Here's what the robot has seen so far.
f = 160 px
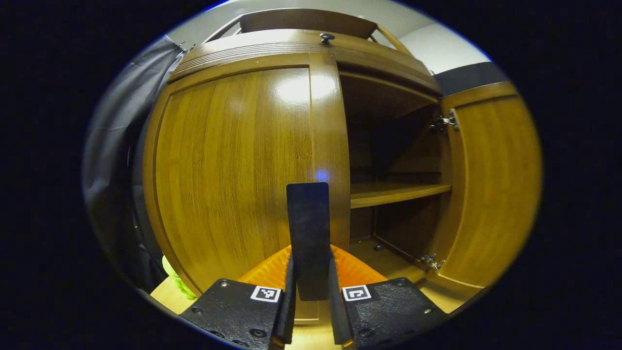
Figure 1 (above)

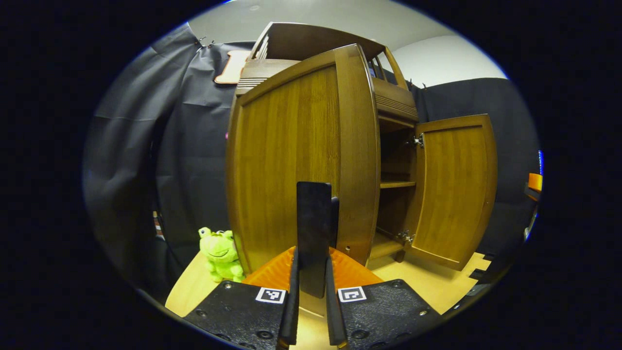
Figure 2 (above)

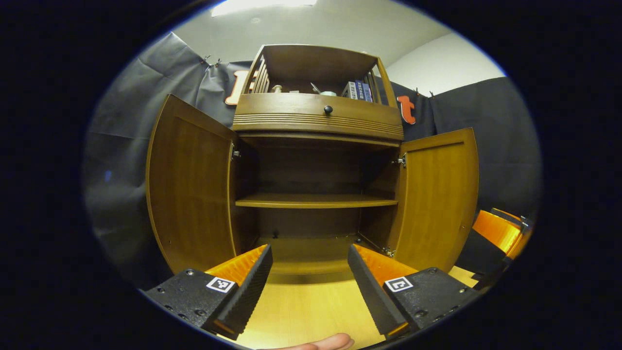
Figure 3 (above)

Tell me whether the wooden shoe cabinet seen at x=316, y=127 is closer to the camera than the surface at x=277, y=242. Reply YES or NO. YES
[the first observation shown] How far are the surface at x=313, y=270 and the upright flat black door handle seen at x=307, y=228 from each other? 0.042 m
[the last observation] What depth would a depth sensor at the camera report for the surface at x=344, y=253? 0.565 m
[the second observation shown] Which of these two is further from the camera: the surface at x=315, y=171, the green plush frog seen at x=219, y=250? the green plush frog seen at x=219, y=250
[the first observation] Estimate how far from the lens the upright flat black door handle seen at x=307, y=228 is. 0.105 m
